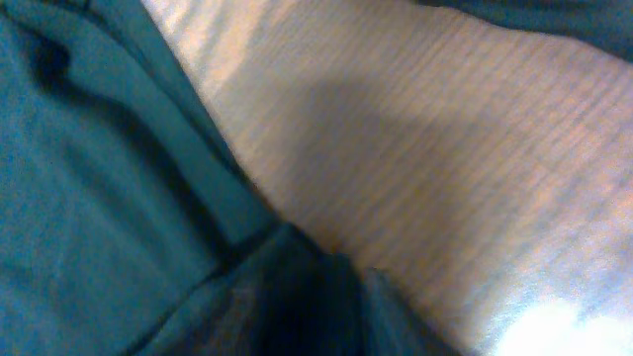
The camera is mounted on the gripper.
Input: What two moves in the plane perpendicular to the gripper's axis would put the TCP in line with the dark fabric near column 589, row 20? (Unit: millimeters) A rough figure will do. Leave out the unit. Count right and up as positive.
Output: (76, 74)
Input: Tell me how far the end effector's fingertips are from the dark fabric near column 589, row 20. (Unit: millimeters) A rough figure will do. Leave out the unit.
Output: 110
